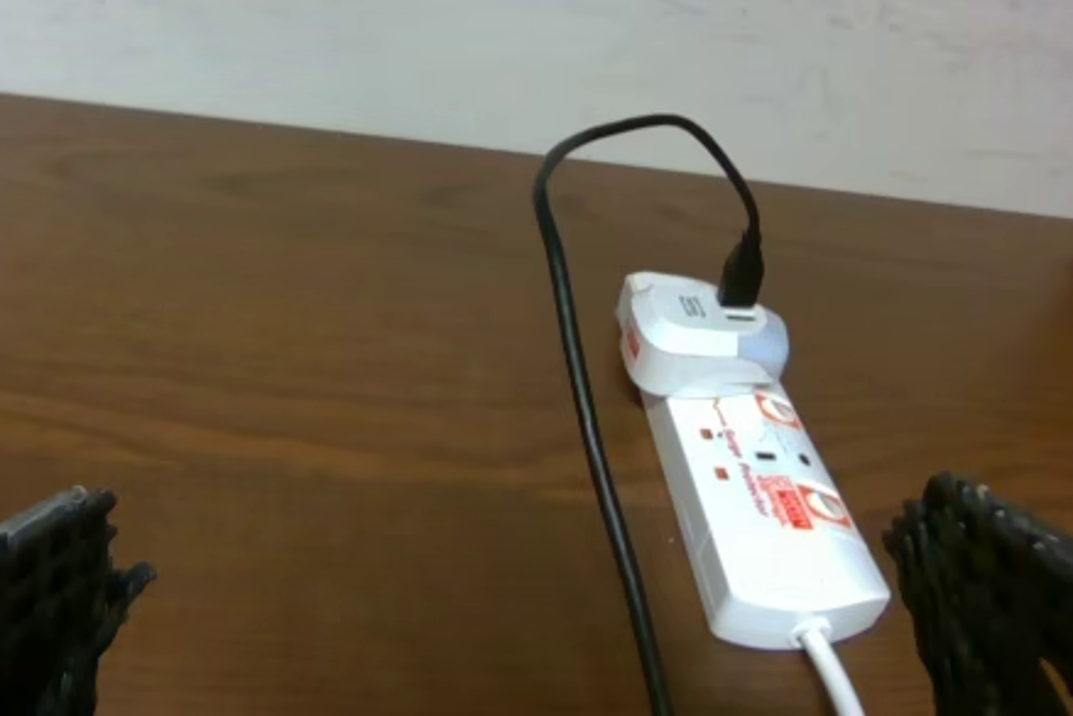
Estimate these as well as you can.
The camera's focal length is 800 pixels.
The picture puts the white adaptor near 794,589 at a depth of 270 mm.
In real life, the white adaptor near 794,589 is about 166 mm long.
